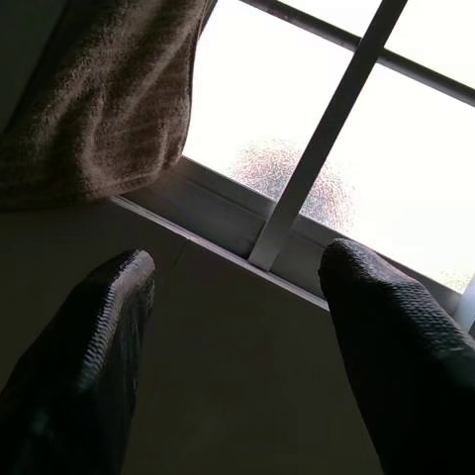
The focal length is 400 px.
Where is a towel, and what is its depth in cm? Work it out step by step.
Pixel: (82, 108)
Edge pixels: (38, 63), (168, 168)
Span in the image = √((168 - 38)² + (168 - 63)²) = 167 px
Physical span ≈ 12.1 cm
Distance = focal length × physical span / span in the image = 400 × 12.1 / 167 = 29.0 cm
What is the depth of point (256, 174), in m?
0.362
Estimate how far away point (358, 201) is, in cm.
35.8
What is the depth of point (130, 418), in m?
0.080
